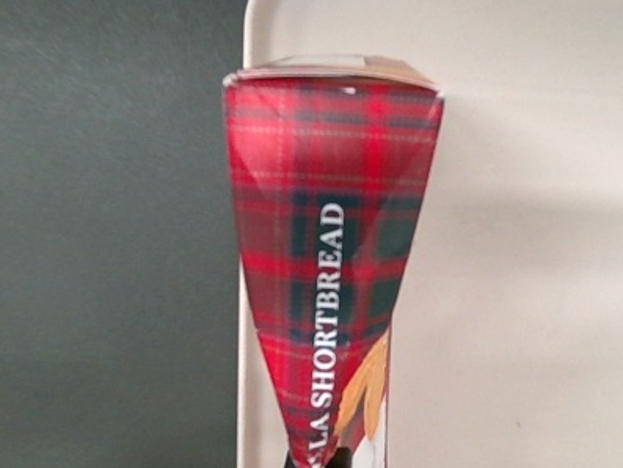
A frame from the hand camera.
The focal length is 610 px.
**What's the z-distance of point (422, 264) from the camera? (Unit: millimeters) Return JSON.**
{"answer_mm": 272}

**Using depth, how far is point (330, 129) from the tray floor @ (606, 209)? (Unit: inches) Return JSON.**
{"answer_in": 8.2}

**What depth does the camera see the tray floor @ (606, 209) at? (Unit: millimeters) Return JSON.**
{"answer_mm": 270}

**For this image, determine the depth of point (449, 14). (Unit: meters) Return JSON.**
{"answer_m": 0.257}

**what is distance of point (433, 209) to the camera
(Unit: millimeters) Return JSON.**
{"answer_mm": 269}

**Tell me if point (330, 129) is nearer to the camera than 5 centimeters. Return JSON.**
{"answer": false}

